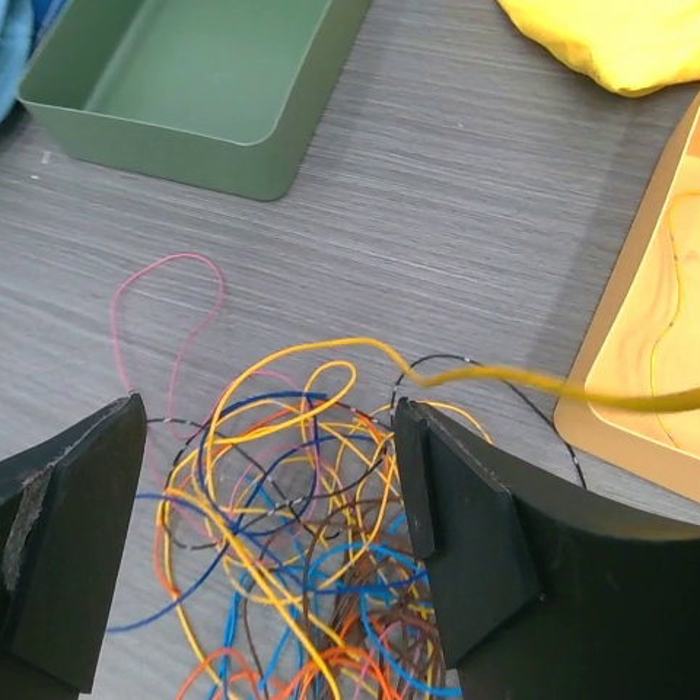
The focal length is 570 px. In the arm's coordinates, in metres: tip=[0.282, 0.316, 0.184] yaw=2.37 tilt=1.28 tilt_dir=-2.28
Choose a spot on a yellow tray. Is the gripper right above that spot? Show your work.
Yellow tray: pixel (665, 331)
Going straight down, the gripper lands at: (338, 504)
Error right in the image ≈ 0.174 m
Error up in the image ≈ 0.082 m
Image right, in the arm's axes = (cos(yaw), sin(yaw)) = (cos(2.37), sin(2.37)) = (-0.717, 0.697)
Image up, in the arm's axes = (-sin(yaw), cos(yaw)) = (-0.697, -0.717)
Move = error right × image right + error up × image up = 0.174 × (-0.717, 0.697) + 0.082 × (-0.697, -0.717) = (-0.182, 0.062) m
New position = tip + move = (0.282, 0.316) + (-0.182, 0.062) = (0.100, 0.378) m
Length of the move = √((-0.182)² + 0.062²) = 0.192 m
Lined up (within 0.02 m)? 0.192 ≥ 0.02, so no
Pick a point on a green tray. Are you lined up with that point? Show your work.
Green tray: pixel (206, 94)
Going straight down, the gripper lands at: (338, 504)
Error right in the image ≈ -0.085 m
Error up in the image ≈ 0.287 m
Image right, in the arm's axes = (cos(yaw), sin(yaw)) = (cos(2.37), sin(2.37)) = (-0.717, 0.697)
Image up, in the arm's axes = (-sin(yaw), cos(yaw)) = (-0.697, -0.717)
Move = error right × image right + error up × image up = -0.085 × (-0.717, 0.697) + 0.287 × (-0.697, -0.717) = (-0.139, -0.265) m
New position = tip + move = (0.282, 0.316) + (-0.139, -0.265) = (0.143, 0.051) m
Length of the move = √((-0.139)² + (-0.265)²) = 0.299 m
Lined up (within 0.02 m)? 0.299 ≥ 0.02, so no
